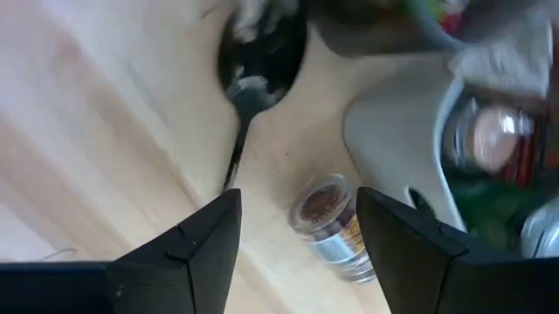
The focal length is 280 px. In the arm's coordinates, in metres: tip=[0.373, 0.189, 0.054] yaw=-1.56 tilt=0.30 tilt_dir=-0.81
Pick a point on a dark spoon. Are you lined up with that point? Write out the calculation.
Dark spoon: at (258, 64)
Spot straight below the gripper: (272, 170)
Offset right in the picture ≈ -0.011 m
Offset up in the picture ≈ 0.057 m
Picture right, in the arm's axes = (cos(yaw), sin(yaw)) = (cos(-1.56), sin(-1.56)) = (0.011, -1.000)
Picture up, in the arm's axes = (-sin(yaw), cos(yaw)) = (1.000, 0.011)
Move = offset right × picture right + offset up × picture up = -0.011 × (0.011, -1.000) + 0.057 × (1.000, 0.011) = (0.057, 0.012) m
Target = tip + move = (0.373, 0.189) + (0.057, 0.012) = (0.430, 0.201) m
Distance to move = √(0.057² + 0.012²) = 0.058 m
Lined up (within 0.02 m)? 0.058 ≥ 0.02, so no
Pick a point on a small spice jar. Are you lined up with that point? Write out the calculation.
Small spice jar: at (323, 218)
Spot straight below the gripper: (272, 170)
Offset right in the picture ≈ 0.020 m
Offset up in the picture ≈ -0.020 m
Picture right, in the arm's axes = (cos(yaw), sin(yaw)) = (cos(-1.56), sin(-1.56)) = (0.011, -1.000)
Picture up, in the arm's axes = (-sin(yaw), cos(yaw)) = (1.000, 0.011)
Move = offset right × picture right + offset up × picture up = 0.020 × (0.011, -1.000) + (-0.020) × (1.000, 0.011) = (-0.020, -0.020) m
Target = tip + move = (0.373, 0.189) + (-0.020, -0.020) = (0.353, 0.169) m
Distance to move = √((-0.020)² + (-0.020)²) = 0.028 m
Lined up (within 0.02 m)? 0.028 ≥ 0.02, so no
